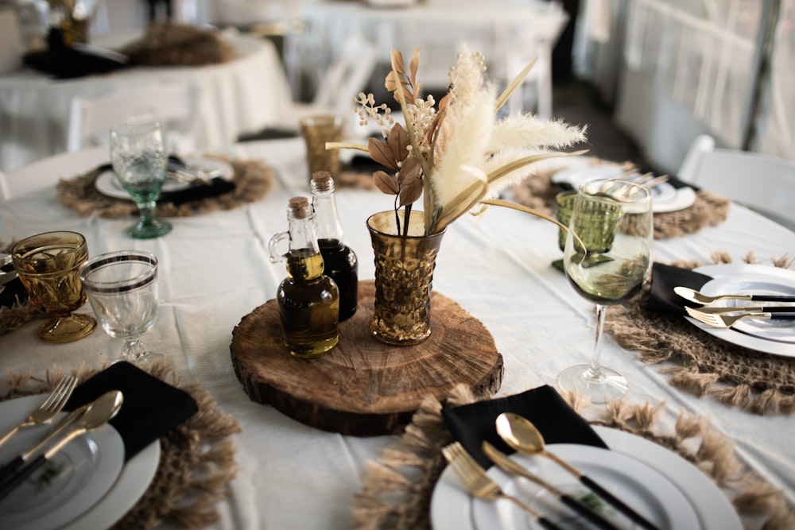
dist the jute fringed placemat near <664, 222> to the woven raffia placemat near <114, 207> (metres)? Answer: 0.898 metres.
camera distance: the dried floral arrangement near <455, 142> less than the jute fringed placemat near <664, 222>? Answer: Yes.
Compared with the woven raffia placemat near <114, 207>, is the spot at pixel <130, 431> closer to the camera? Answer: Yes.
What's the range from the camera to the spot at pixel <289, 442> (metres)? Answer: 0.933 metres.
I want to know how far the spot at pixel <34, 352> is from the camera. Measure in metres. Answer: 1.059 metres.
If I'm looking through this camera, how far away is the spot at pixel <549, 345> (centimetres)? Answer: 108.9 centimetres.
